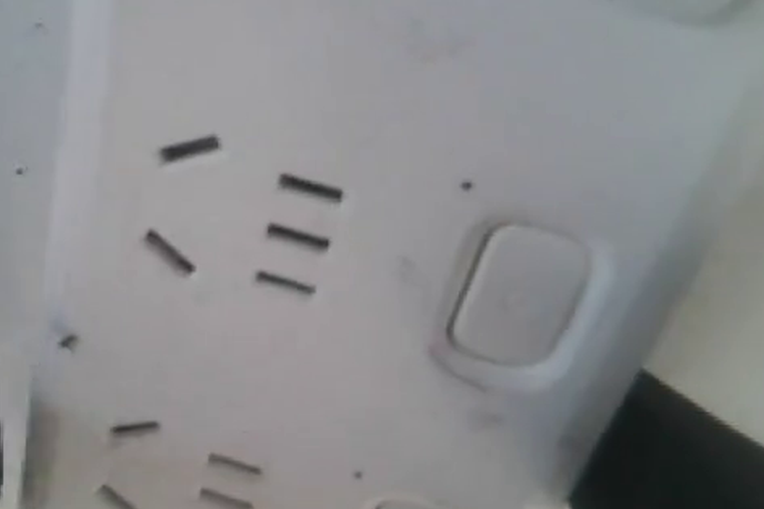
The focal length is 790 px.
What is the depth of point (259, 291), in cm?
9.2
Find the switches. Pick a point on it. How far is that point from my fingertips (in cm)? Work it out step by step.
Where the fingertips would meet: at (279, 402), depth: about 12.0 cm
Switches: at (519, 296), depth: about 8.5 cm
Forward = object depth - fingertip depth = 8.5 - 12.0 = -3.5 cm
Right of the fingertips: about 2.5 cm
Down from the fingertips: about -2.1 cm
Total distance = sqrt(forward^2 + right^2 + down^2) = sqrt((-3.5)^2 + 2.5^2 + (-2.1)^2) = 4.8 cm
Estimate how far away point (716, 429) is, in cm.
9.1
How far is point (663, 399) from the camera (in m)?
0.097
